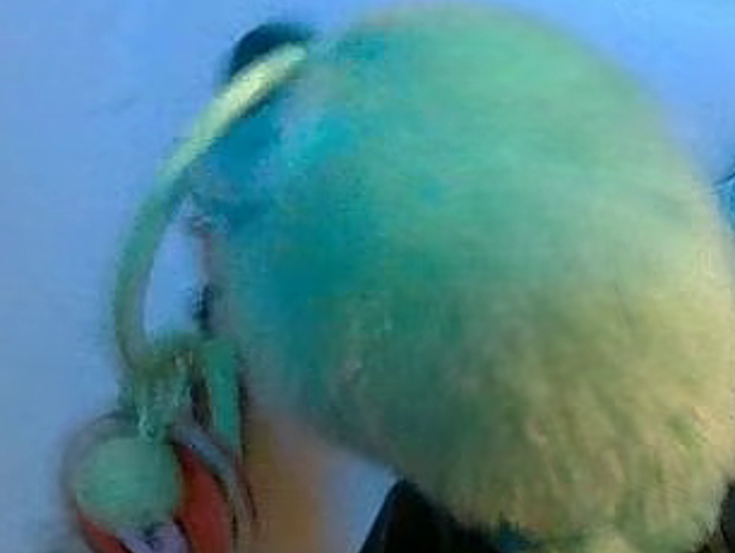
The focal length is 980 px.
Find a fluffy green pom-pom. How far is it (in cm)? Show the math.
Position in the image: (128, 486)
Endpoints: (73, 482), (181, 482)
Size in the image = 181 − 73 = 108 px
Actual size ≈ 1.3 cm
Depth = focal length × actual size / size in the image = 980 × 1.3 / 108 = 11.8 cm
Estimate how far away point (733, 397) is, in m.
0.080
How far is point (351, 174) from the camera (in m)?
0.080
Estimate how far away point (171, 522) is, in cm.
12.4
